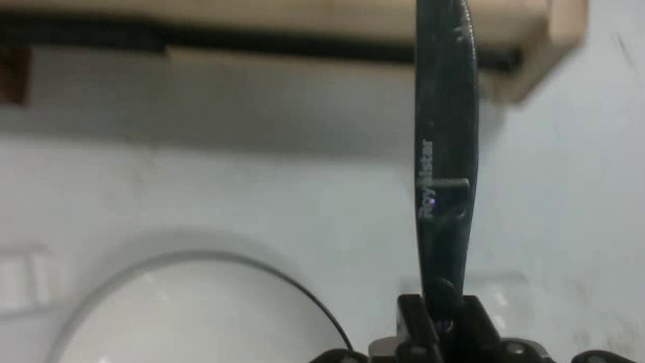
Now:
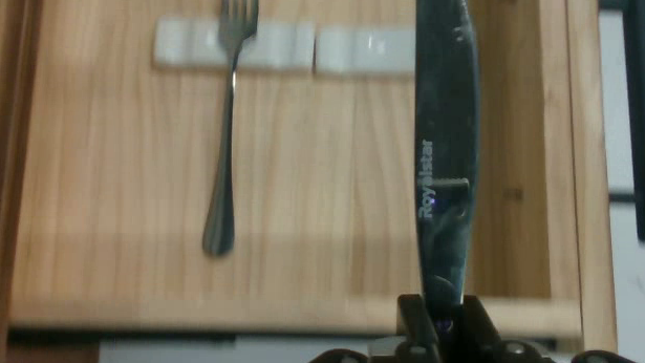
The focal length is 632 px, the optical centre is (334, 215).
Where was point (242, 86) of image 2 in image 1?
out of view
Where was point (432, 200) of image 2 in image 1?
moved
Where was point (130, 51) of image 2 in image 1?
out of view
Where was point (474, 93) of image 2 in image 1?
moved
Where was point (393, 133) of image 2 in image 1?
out of view
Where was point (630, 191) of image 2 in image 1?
out of view
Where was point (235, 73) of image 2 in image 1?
out of view
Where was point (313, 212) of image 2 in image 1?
out of view
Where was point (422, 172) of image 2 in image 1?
moved
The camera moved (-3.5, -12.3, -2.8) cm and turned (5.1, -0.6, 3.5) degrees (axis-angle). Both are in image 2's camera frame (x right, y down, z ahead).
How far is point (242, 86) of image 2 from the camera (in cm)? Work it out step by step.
Match in image 1: out of view, so can't triangulate
Depth: about 45.0 cm
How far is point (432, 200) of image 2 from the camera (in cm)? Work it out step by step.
Match in image 1: it moved, so can't triangulate
Depth: about 17.2 cm
